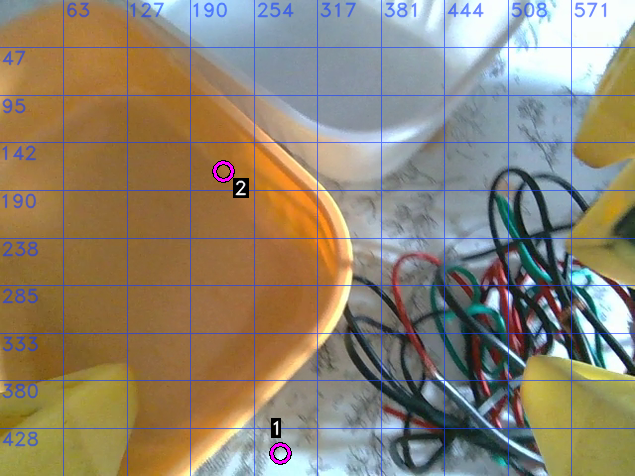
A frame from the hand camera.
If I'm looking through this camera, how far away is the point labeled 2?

Approx. 0.239 m

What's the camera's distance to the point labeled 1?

Approx. 0.189 m

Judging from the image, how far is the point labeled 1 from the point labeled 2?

Approx. 0.161 m

